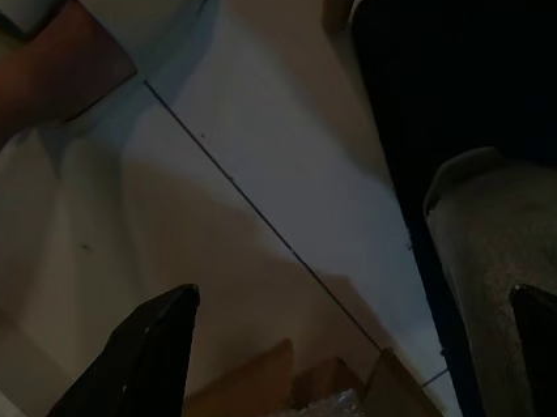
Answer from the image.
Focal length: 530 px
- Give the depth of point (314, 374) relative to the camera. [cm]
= 61.6
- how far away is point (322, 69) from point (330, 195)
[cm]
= 13.5
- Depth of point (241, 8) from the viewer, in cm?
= 55.4
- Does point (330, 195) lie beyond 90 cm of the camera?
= No.
